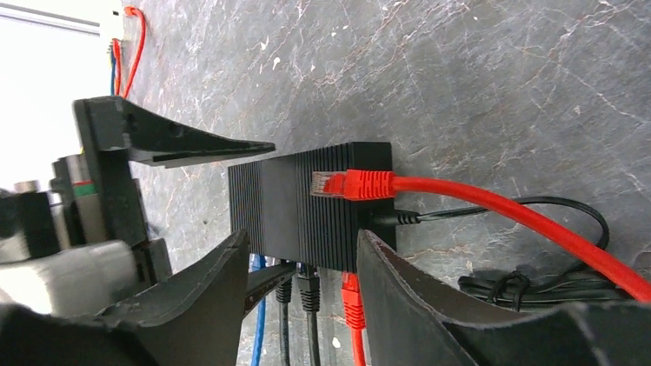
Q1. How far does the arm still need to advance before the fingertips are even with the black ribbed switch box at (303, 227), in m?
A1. 0.041 m

